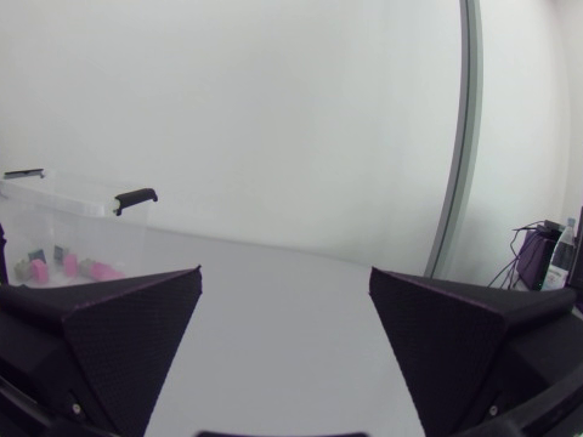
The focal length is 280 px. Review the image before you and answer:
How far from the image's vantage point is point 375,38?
722 millimetres

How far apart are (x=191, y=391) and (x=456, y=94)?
111.4cm

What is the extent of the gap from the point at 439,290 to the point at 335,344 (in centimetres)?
38.1

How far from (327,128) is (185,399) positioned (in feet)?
2.43

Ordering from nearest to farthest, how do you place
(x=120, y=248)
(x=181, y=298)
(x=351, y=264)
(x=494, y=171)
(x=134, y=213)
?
(x=181, y=298), (x=120, y=248), (x=134, y=213), (x=351, y=264), (x=494, y=171)

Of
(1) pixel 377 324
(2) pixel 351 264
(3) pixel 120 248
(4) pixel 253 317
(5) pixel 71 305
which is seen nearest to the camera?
(5) pixel 71 305

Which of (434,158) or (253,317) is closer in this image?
(253,317)

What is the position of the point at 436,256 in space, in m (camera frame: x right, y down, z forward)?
(0.400, 0.110, 0.686)

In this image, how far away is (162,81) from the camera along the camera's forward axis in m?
0.66

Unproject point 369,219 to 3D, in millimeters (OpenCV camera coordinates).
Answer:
(251, 3, 863)

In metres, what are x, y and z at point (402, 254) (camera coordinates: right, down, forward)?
(0.392, 0.130, 0.918)

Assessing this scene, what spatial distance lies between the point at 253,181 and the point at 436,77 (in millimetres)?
733

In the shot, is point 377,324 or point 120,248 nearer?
point 120,248

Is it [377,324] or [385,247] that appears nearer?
[377,324]

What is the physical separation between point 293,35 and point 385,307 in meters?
0.82

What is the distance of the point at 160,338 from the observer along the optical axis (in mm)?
69

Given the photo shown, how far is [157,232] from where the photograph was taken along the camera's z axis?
0.73 meters

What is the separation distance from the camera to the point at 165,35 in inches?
24.52

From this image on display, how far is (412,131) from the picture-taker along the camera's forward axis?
81.7cm

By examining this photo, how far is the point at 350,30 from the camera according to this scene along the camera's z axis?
706 millimetres

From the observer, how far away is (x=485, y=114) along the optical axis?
87.8cm

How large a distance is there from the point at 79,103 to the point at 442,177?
125.0 cm

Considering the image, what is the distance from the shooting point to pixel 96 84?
61.6 centimetres
